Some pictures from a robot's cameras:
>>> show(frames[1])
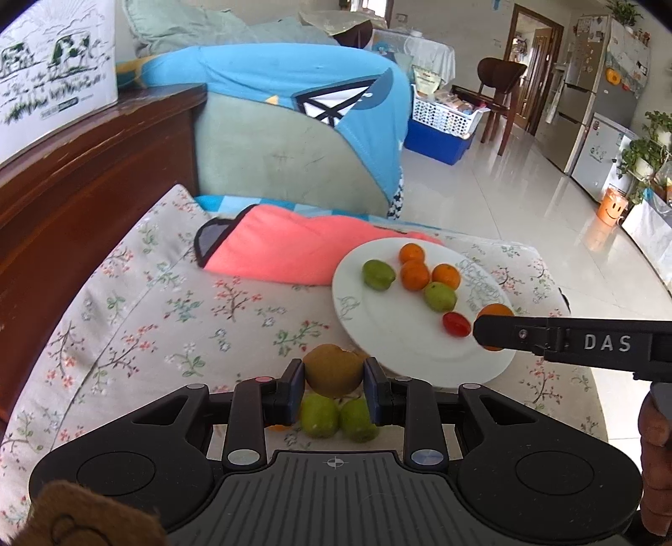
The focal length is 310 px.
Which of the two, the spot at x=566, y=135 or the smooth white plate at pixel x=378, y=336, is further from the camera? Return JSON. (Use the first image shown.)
{"estimate": "spot at x=566, y=135"}
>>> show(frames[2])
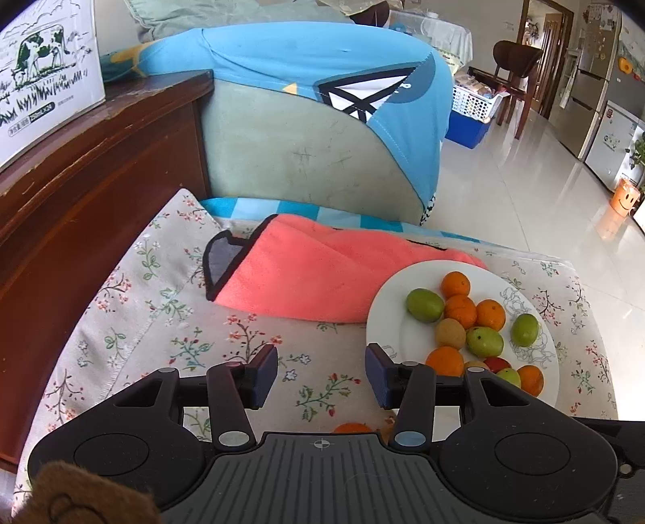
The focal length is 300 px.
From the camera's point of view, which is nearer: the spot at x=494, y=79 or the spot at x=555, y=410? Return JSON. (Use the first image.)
{"estimate": "spot at x=555, y=410"}
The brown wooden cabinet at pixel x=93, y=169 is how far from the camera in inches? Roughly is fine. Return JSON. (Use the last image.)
{"estimate_in": 8}
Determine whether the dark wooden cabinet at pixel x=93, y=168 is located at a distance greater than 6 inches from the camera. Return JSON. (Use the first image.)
{"estimate": true}
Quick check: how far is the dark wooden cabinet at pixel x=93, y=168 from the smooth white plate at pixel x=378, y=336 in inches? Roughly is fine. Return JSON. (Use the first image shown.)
{"estimate_in": 13}
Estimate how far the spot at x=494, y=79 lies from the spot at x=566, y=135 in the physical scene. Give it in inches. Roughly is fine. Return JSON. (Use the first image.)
{"estimate_in": 40}
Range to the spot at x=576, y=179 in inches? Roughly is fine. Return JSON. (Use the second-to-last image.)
{"estimate_in": 84}
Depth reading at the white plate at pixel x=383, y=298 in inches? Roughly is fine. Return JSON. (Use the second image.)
{"estimate_in": 11}
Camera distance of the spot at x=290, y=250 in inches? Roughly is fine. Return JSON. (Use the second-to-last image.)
{"estimate_in": 13}
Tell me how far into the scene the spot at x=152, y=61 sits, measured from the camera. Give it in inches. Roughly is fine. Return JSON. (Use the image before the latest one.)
{"estimate_in": 13}
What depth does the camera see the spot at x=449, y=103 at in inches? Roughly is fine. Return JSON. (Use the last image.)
{"estimate_in": 11}
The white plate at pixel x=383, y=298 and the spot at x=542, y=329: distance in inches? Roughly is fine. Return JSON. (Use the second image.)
{"estimate_in": 7}
